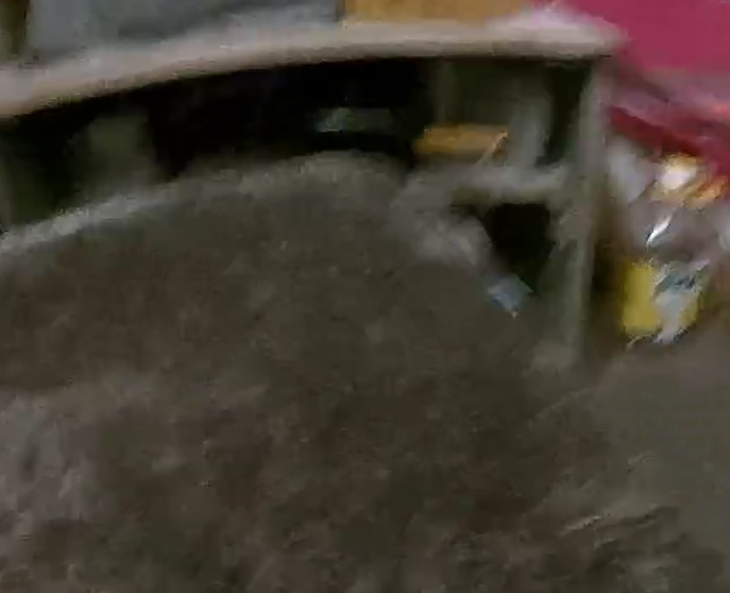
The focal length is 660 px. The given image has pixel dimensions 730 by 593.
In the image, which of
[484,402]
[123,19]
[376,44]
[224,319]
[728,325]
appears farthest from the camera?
[728,325]

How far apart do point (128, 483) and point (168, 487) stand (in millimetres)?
17

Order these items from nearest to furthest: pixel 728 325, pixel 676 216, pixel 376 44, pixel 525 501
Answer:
pixel 525 501, pixel 376 44, pixel 676 216, pixel 728 325

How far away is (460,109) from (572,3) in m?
0.368

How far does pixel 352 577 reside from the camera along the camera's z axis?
0.576 ft

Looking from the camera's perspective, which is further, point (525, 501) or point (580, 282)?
point (580, 282)

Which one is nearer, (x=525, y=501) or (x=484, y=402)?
(x=525, y=501)

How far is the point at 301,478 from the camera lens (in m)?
0.210

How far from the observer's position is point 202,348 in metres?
0.280

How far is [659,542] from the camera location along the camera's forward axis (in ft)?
0.558

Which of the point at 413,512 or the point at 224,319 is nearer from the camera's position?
the point at 413,512

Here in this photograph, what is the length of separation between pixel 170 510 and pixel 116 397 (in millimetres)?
73

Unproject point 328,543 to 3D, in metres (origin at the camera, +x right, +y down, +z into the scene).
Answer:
(-0.012, 0.074, 0.187)

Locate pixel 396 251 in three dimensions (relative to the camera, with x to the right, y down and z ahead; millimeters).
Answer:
(16, -23, 330)

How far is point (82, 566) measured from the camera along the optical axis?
0.613 feet

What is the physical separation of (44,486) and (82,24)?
816mm

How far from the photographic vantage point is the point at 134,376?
0.269m

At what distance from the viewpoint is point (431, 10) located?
68.4 centimetres

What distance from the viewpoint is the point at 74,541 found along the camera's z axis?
19.6 cm

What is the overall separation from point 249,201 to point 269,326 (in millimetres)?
140

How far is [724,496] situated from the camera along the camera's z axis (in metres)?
0.793

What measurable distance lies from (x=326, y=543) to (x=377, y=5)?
642mm

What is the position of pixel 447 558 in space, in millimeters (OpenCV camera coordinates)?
(23, 76, 178)
